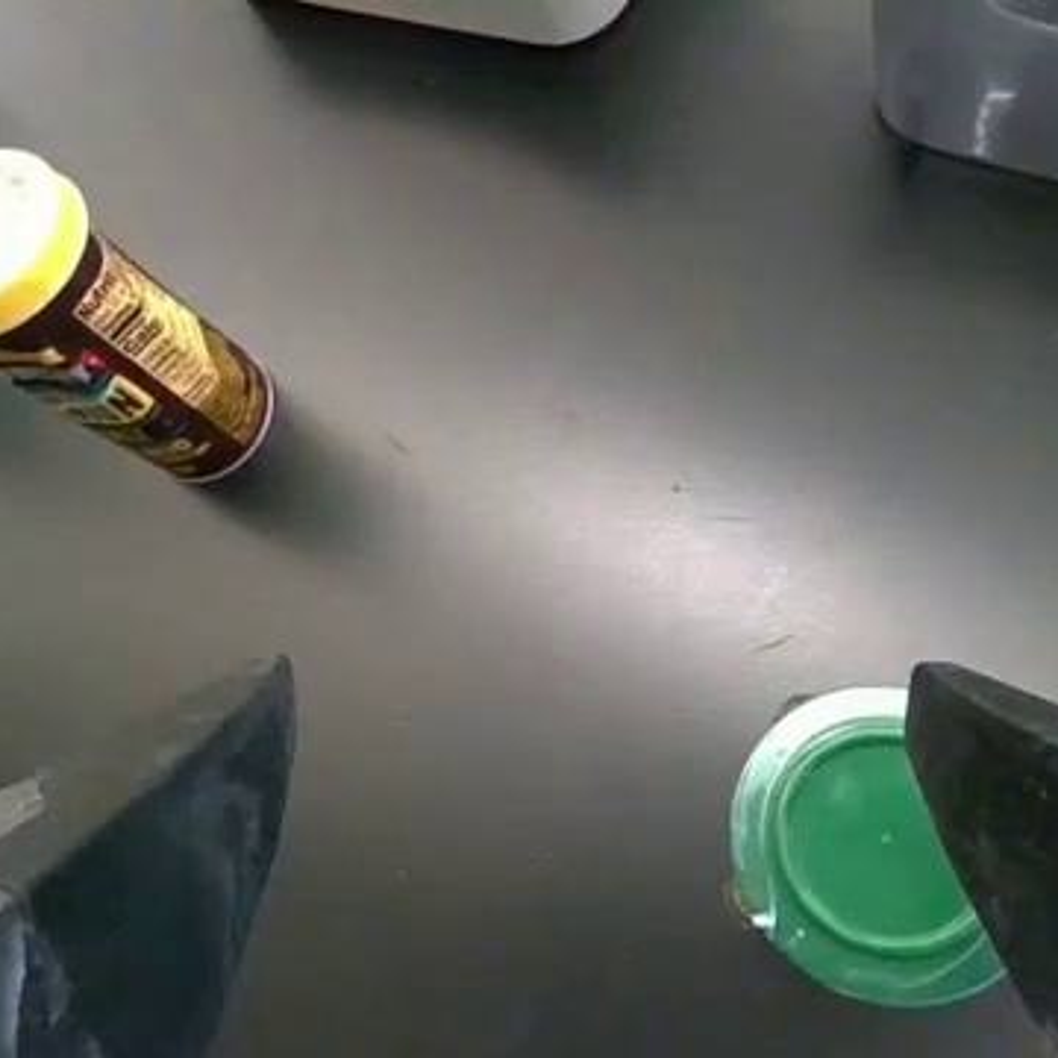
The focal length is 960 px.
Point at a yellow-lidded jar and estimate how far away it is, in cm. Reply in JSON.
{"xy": [66, 310], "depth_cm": 23.8}
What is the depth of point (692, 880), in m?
0.244
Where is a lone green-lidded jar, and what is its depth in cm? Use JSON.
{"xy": [874, 853], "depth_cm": 13.6}
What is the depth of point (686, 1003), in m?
0.236
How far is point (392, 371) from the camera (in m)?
0.321
